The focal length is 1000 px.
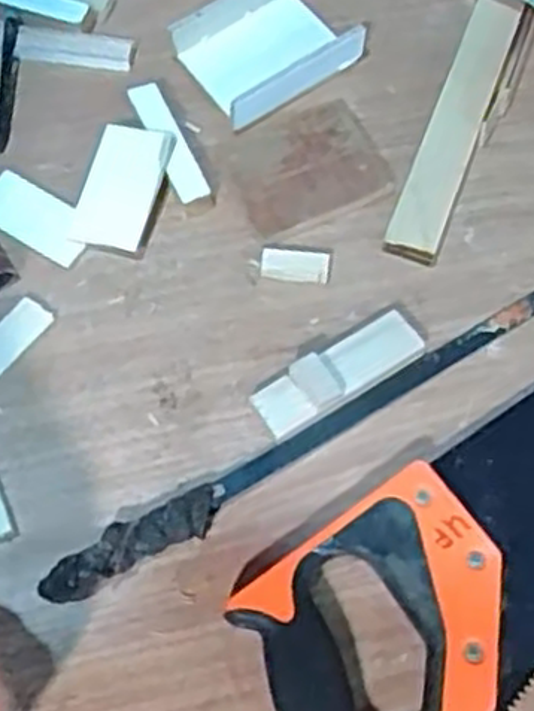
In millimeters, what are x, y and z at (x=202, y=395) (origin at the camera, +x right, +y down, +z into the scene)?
(-35, 21, 542)

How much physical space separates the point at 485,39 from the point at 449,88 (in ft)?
0.149

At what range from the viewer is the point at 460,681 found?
1.527 feet

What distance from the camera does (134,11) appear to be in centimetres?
67.0

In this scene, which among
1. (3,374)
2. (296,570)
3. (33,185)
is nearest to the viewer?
(296,570)

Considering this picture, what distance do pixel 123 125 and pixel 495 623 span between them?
0.348 meters

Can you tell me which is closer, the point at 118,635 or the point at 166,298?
the point at 118,635

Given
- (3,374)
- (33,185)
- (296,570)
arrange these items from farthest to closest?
1. (33,185)
2. (3,374)
3. (296,570)

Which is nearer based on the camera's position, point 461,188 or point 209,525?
point 209,525

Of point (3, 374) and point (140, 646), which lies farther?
point (3, 374)

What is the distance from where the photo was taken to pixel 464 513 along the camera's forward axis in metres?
0.497

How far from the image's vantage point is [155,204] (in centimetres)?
58.5

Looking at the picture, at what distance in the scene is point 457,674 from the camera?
1.532 ft

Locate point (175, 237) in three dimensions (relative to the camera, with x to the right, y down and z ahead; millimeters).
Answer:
(-53, -69, 581)

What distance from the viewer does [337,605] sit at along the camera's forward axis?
498mm

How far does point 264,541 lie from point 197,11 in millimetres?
344

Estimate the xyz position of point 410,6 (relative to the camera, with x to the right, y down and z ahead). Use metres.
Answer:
(0.098, -0.238, 0.663)

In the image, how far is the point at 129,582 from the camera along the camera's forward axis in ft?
1.654

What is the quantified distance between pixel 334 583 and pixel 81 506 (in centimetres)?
13.4

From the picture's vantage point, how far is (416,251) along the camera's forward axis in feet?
1.869

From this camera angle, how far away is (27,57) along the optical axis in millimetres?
633

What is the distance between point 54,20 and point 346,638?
421 millimetres

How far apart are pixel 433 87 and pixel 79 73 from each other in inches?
8.87
